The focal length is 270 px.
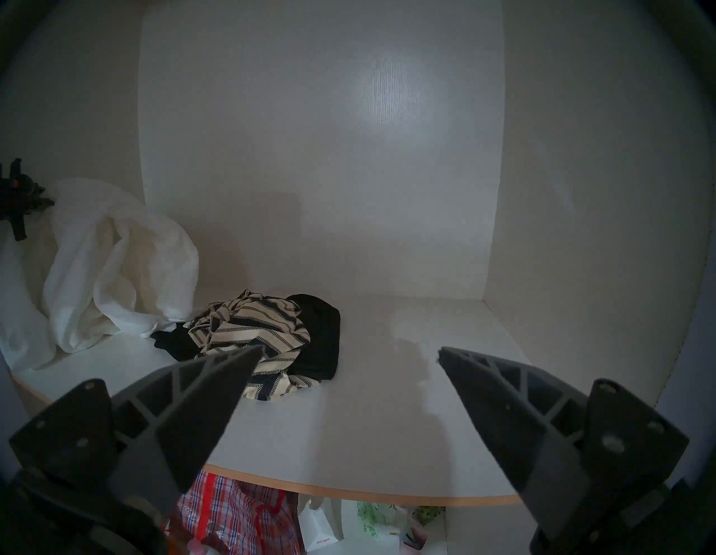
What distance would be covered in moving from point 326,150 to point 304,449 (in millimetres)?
601

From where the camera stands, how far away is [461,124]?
22.74 inches

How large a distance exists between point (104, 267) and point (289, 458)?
1.410 feet

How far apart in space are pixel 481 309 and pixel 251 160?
679 millimetres

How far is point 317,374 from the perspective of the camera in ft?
1.30

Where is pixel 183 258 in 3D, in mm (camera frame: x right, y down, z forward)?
(-308, -28, 468)

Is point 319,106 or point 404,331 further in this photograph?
point 319,106

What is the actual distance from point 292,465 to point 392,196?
22.37 inches

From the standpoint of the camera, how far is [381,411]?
13.53 inches

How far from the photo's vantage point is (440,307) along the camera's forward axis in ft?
2.16

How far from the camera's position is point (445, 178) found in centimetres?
62.0

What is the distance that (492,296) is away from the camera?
24.92 inches

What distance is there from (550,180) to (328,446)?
0.51m

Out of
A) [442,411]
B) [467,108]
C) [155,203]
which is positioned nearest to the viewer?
[442,411]

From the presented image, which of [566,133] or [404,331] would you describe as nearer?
[566,133]

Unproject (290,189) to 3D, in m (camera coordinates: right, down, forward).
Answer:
(-0.159, -0.212, 0.672)

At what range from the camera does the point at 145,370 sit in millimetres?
401

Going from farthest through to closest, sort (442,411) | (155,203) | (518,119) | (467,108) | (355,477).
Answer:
1. (155,203)
2. (467,108)
3. (518,119)
4. (442,411)
5. (355,477)

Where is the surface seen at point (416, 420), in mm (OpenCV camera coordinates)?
(78, 184, 329)

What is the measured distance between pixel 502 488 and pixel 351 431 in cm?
17.4

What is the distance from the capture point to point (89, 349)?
0.44m

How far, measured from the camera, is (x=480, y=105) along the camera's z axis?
55.9 centimetres
